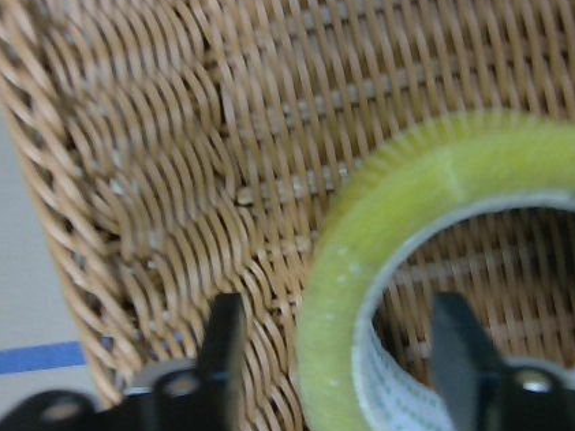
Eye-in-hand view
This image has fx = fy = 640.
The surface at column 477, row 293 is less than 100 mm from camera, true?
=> no
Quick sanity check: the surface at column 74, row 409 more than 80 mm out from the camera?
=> yes
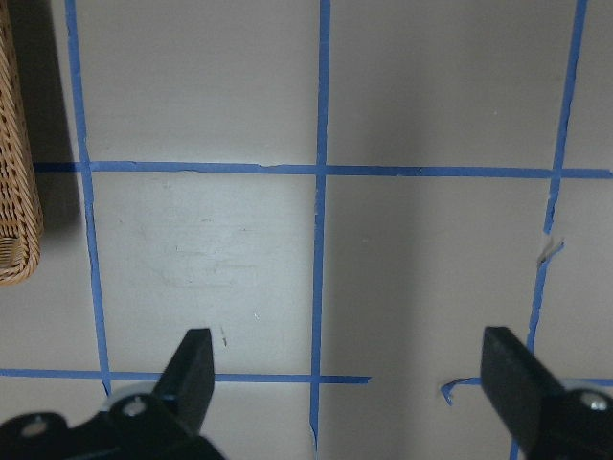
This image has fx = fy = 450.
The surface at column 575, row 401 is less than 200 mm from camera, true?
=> yes
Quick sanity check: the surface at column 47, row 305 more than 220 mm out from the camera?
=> yes
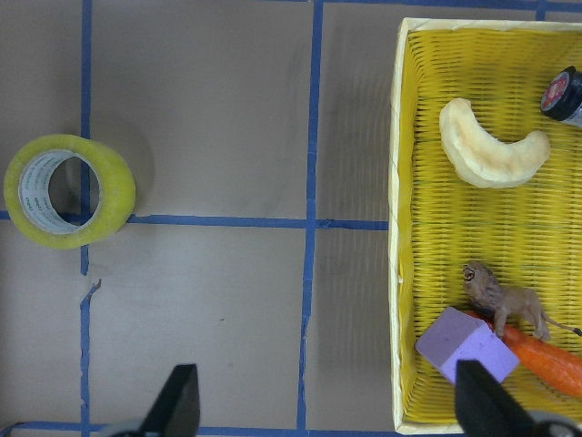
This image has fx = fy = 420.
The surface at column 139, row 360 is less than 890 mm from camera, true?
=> yes
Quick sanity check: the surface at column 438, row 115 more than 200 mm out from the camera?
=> yes
